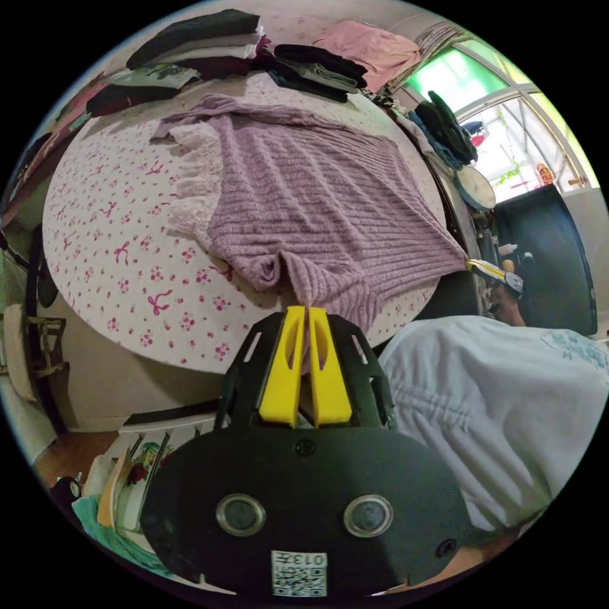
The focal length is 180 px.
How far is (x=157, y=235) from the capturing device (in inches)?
7.00

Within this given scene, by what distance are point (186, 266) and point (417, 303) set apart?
1.482ft

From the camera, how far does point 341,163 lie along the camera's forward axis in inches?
12.30

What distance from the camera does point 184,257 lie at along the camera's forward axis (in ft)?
0.635

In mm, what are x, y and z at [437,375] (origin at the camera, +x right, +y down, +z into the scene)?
(185, 92, 202)

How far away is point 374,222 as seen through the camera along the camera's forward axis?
32.8 centimetres

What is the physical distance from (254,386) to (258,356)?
0.017m

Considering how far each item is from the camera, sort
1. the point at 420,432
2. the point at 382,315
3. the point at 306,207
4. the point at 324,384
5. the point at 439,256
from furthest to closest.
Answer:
the point at 439,256
the point at 382,315
the point at 306,207
the point at 420,432
the point at 324,384

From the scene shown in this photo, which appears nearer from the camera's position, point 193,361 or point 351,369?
point 351,369

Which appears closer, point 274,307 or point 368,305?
point 274,307

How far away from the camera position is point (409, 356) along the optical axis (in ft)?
0.845

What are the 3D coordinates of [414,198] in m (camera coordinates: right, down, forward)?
(0.325, -0.333, 0.418)

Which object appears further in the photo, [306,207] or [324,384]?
[306,207]

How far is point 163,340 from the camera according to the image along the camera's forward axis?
6.95 inches

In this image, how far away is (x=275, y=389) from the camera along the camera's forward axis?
0.229 feet

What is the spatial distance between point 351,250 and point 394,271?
0.113m

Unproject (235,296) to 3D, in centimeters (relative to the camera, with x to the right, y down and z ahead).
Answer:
(-9.1, -1.7, 21.8)

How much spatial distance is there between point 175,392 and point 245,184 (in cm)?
115.7

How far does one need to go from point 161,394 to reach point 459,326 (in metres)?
1.371

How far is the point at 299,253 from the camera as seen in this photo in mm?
250

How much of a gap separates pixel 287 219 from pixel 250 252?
7.9cm

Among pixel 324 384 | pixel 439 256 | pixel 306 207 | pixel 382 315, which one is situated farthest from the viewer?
pixel 439 256

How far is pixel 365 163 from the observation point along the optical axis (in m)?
0.351
